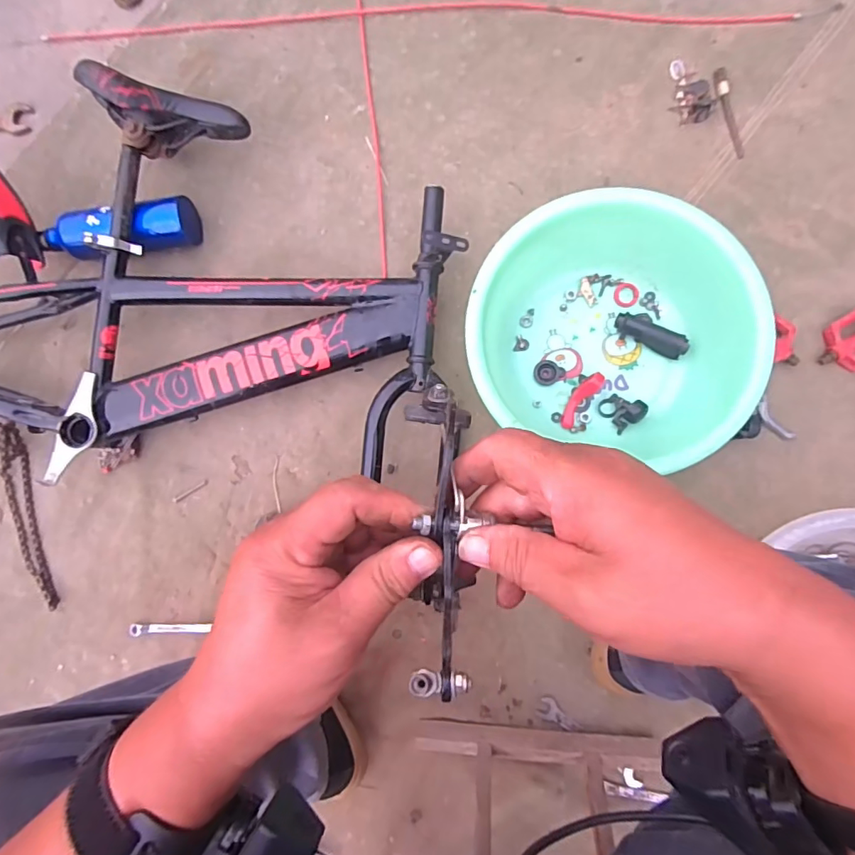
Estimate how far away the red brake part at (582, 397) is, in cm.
71.6
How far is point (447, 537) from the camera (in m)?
0.229
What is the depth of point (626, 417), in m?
0.697
